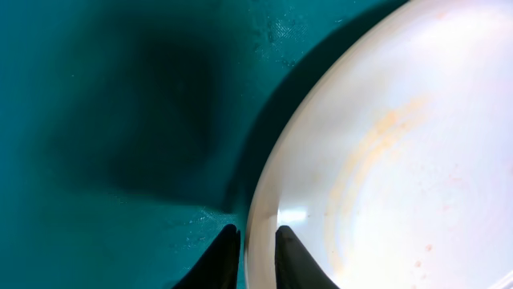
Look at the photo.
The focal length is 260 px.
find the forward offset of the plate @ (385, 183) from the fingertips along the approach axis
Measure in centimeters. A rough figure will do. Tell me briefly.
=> Roughly 2 cm ahead of the tips.
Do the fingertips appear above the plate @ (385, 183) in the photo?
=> No.
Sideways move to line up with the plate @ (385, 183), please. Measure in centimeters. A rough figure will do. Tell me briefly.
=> Roughly 5 cm right for the plate @ (385, 183).
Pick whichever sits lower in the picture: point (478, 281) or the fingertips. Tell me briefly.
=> Point (478, 281) is lower in the picture.
